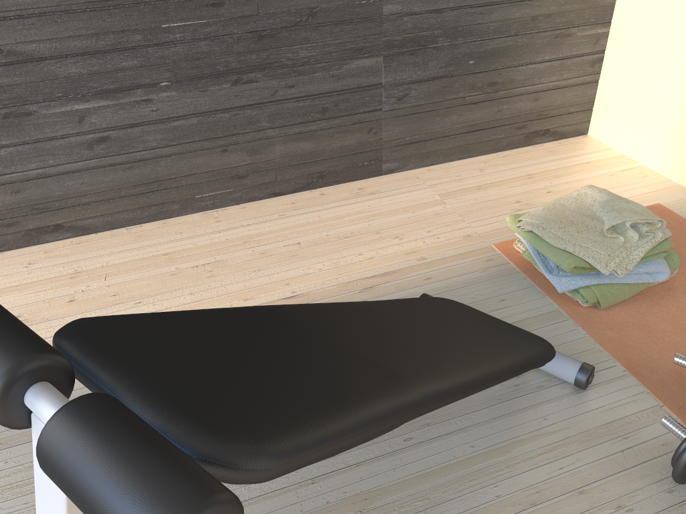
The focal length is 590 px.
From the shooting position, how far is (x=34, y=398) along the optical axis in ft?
1.83

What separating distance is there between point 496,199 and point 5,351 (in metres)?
1.98

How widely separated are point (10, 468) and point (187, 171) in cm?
116

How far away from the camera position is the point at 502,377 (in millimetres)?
1089

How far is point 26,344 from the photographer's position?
58 cm

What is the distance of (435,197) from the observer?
2.32 m

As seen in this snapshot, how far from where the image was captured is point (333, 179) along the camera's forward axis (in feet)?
7.92

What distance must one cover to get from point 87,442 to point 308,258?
154 centimetres

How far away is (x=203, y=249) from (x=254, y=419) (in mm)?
1523

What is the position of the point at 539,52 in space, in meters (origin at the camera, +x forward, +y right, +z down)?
(2.44, 0.81, -0.84)

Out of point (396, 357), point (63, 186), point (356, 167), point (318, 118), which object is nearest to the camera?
point (396, 357)

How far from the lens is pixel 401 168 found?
2502mm

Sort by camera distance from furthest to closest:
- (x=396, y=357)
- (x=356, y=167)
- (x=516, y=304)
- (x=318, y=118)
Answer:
(x=356, y=167)
(x=318, y=118)
(x=516, y=304)
(x=396, y=357)

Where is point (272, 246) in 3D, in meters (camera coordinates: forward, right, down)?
(2.07, -0.25, -0.04)

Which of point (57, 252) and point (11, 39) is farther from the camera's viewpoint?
point (57, 252)

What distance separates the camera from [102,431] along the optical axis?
485 mm

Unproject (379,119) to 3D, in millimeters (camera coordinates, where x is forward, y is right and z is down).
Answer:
(2346, 144, -544)

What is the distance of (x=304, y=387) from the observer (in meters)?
0.72

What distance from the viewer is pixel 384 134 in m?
2.38

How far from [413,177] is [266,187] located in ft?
2.01

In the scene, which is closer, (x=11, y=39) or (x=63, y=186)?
(x=11, y=39)

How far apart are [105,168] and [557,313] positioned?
156 cm

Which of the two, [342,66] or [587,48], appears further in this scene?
[587,48]
